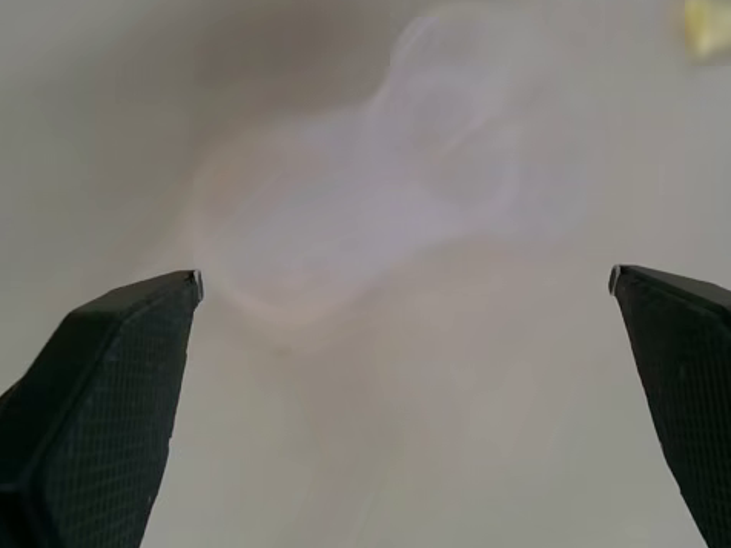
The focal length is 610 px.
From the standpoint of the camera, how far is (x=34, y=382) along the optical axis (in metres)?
0.065

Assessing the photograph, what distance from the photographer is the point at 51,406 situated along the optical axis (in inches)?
2.45

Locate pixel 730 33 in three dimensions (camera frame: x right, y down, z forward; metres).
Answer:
(0.304, -0.201, 0.480)

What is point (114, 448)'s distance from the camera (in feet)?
0.230

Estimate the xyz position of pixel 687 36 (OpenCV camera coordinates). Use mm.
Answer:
(259, -191, 466)

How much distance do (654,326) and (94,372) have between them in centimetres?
7.5

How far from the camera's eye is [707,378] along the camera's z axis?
7.4 cm

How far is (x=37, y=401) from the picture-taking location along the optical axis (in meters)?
0.063

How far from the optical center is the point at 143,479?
7.9 cm

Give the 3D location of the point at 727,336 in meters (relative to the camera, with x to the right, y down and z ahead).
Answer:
(0.043, 0.007, 0.070)

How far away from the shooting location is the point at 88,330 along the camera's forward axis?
72 millimetres

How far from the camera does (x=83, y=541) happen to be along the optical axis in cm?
6.4

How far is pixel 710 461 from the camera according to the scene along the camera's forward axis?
0.073 m
